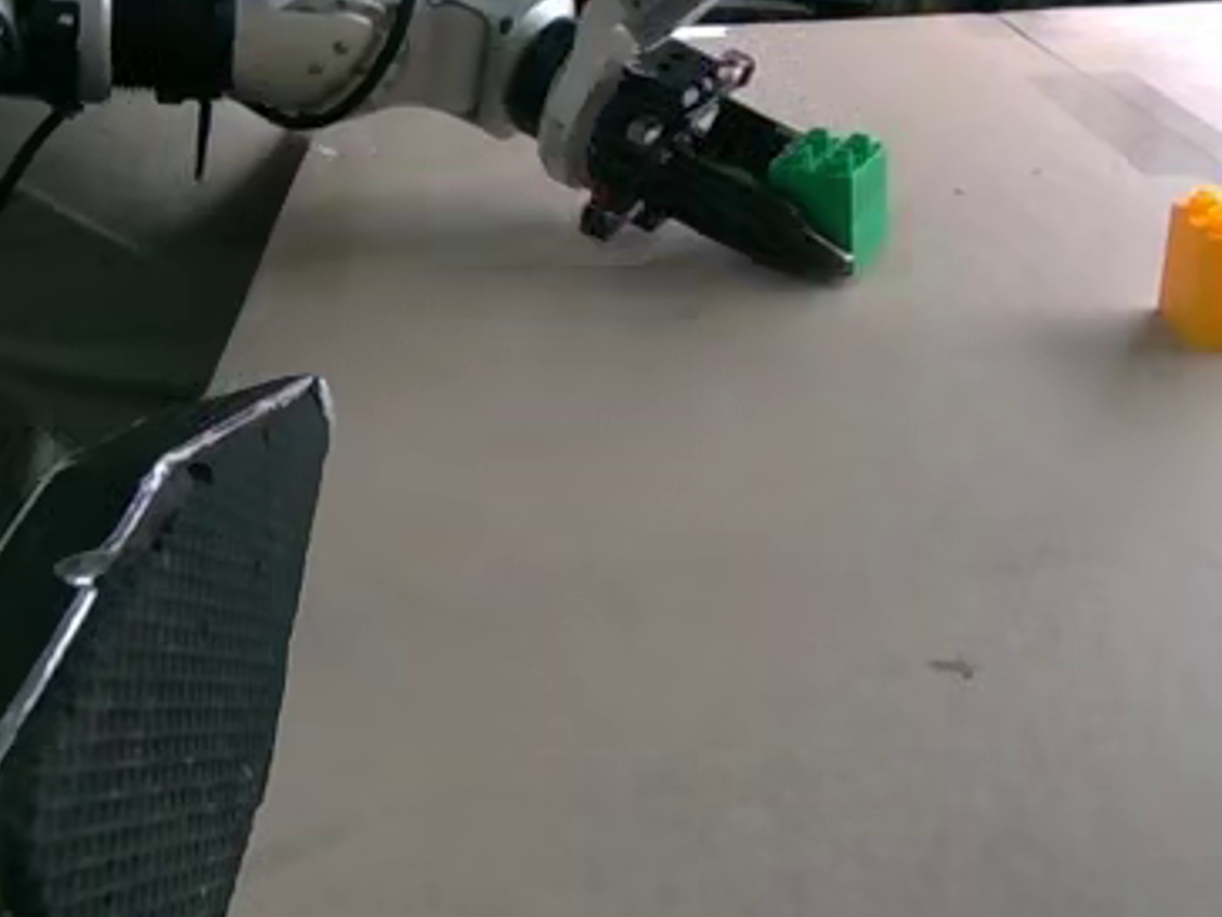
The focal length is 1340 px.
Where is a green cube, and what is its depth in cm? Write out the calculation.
Pixel: (827, 172)
Endpoints: (802, 139), (887, 224)
Size in the image = sqrt((887 - 802)^2 + (224 - 139)^2) = 120 px
Physical size: about 4.3 cm
Depth = focal length * physical size / size in the image = 1340 * 4.3 / 120 = 48.0 cm
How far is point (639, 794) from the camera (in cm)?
24.8
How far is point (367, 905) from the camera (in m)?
0.227
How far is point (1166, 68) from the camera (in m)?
0.679
